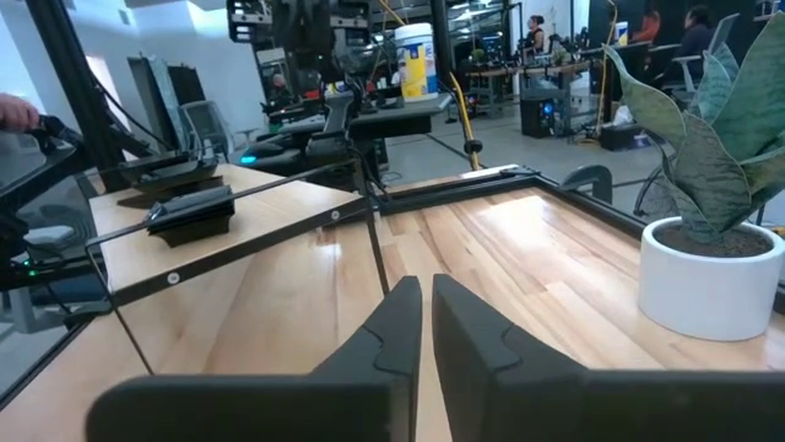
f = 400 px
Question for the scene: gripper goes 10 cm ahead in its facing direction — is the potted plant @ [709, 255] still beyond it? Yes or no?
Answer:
Yes.
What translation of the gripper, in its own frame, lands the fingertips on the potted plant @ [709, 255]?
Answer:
Right 24.9 cm, then down 8.0 cm, then forward 19.5 cm.
